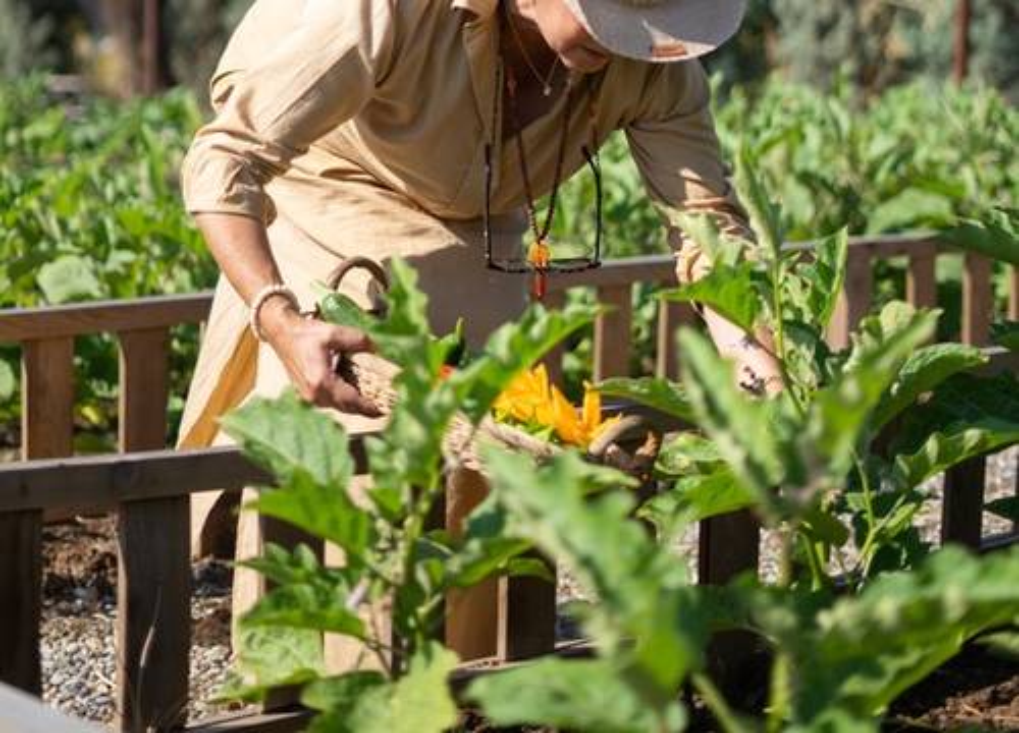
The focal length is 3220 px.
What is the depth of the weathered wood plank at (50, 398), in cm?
743.4
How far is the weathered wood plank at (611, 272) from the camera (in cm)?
839.1
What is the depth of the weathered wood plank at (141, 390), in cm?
755.8
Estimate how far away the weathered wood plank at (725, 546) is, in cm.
538.3
